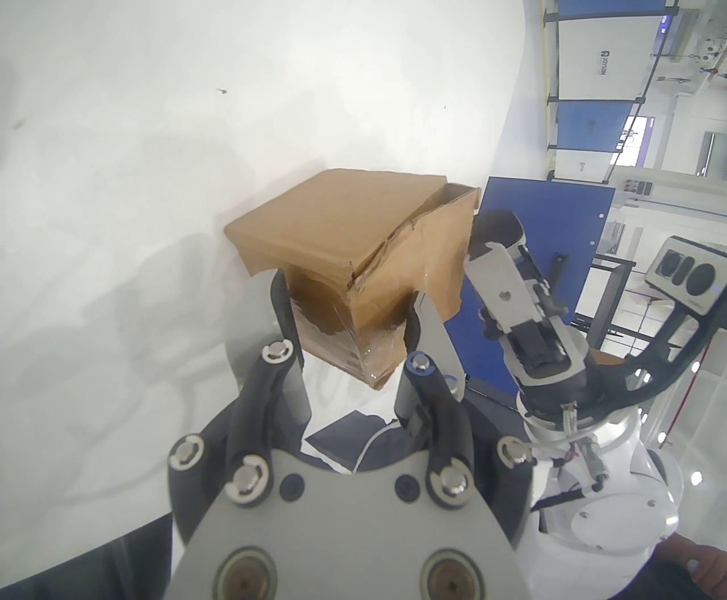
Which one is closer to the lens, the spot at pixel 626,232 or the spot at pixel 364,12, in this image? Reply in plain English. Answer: The spot at pixel 626,232 and the spot at pixel 364,12 differ in depth, and the closer of them is the spot at pixel 364,12.
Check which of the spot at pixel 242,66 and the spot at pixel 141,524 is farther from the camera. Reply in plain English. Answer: Ranking the spot at pixel 242,66 and the spot at pixel 141,524 by depth, the farther comes out as the spot at pixel 141,524.
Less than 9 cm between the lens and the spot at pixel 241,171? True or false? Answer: False.
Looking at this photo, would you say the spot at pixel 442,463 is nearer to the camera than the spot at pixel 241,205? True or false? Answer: True.
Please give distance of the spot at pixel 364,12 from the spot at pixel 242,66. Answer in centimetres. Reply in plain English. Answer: Taking depth into account, the spot at pixel 364,12 and the spot at pixel 242,66 are 10.1 cm apart.
